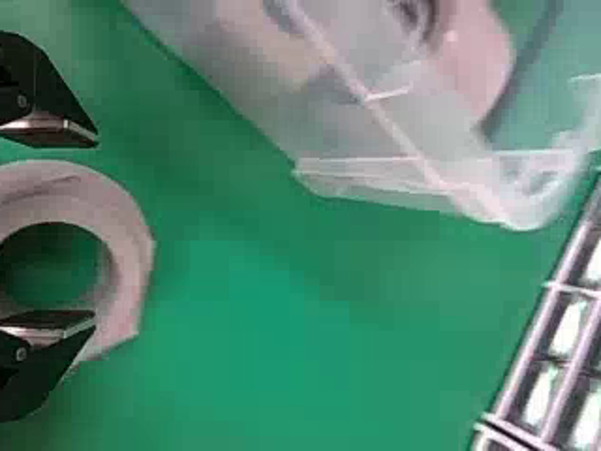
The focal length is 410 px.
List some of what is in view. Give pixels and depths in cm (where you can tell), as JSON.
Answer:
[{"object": "bin", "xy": [395, 192], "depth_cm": 21.3}, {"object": "gray hex nut", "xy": [126, 271]}]

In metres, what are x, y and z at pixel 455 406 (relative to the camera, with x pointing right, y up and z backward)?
(0.149, -0.176, -0.402)

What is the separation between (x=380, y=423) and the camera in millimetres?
345

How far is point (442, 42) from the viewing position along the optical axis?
0.187 meters

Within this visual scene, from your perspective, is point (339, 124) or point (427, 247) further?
point (427, 247)

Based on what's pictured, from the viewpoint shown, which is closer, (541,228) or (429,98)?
(429,98)

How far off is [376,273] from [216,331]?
5.32 inches

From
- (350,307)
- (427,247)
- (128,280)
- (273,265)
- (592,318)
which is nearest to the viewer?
(128,280)

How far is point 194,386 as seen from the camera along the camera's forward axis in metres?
0.246

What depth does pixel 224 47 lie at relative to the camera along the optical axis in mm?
187

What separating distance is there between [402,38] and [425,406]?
0.348m

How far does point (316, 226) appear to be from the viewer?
11.22 inches

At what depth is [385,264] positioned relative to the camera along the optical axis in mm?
327

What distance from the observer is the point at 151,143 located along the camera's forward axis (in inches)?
8.56

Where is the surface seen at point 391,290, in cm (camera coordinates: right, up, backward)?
(7.3, -5.3, -33.4)

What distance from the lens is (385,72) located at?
0.122 meters

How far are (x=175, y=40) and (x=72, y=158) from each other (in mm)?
81

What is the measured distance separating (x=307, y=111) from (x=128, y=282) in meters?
0.114
